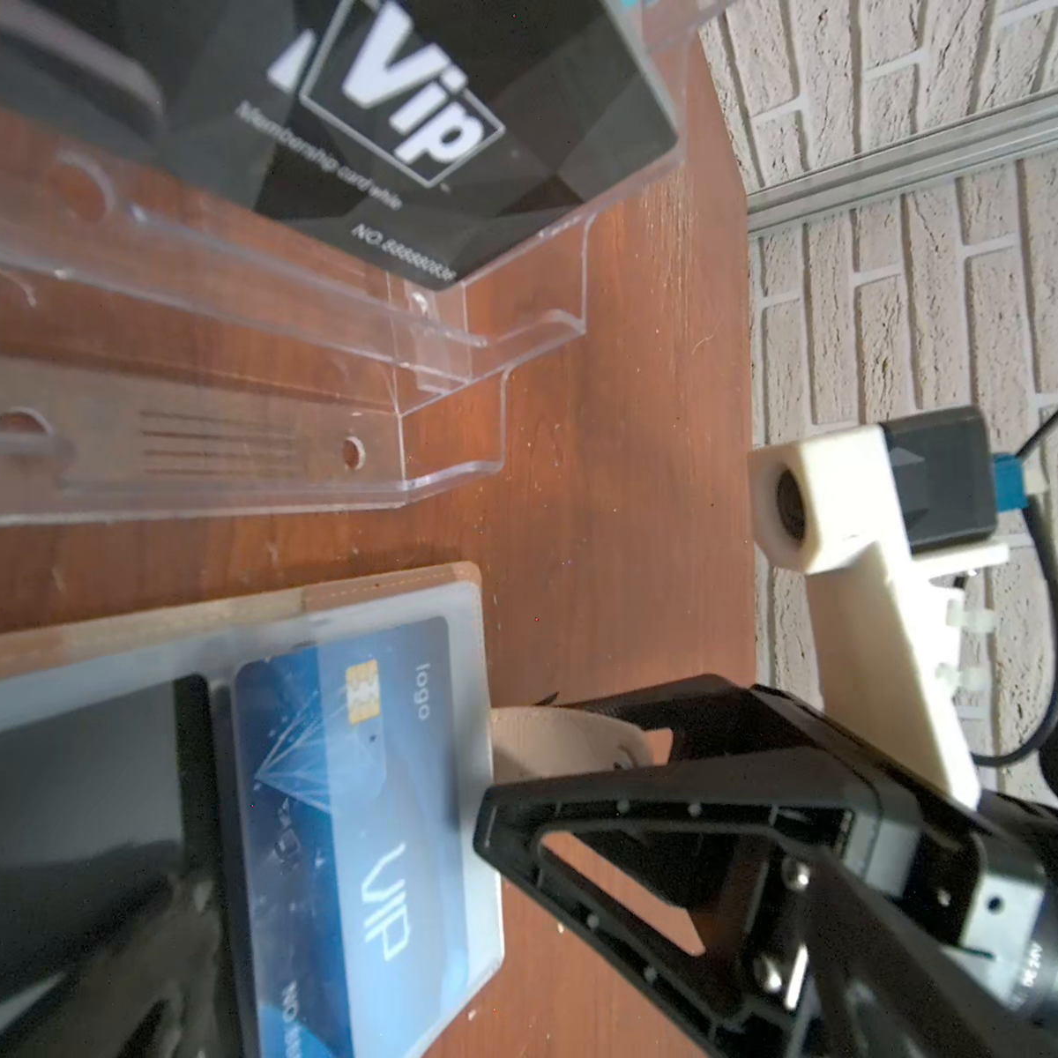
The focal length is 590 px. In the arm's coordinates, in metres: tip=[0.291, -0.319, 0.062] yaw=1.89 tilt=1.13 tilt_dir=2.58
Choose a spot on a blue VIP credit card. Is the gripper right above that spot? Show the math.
Blue VIP credit card: pixel (340, 804)
Where the gripper would land: (331, 850)
Offset right in the image ≈ 0.002 m
Offset up in the image ≈ 0.008 m
Image right, in the arm's axes = (cos(yaw), sin(yaw)) = (cos(1.89), sin(1.89)) = (-0.314, 0.949)
Image up, in the arm's axes = (-sin(yaw), cos(yaw)) = (-0.949, -0.314)
Move = offset right · image right + offset up · image up = 0.002 · (-0.314, 0.949) + 0.008 · (-0.949, -0.314) = (-0.008, -0.001) m
Goal = tip + move = (0.291, -0.319) + (-0.008, -0.001) = (0.283, -0.320) m
Distance to move = √((-0.008)² + (-0.001)²) = 0.008 m
Lined up (within 0.02 m)? 0.008 < 0.02, so yes
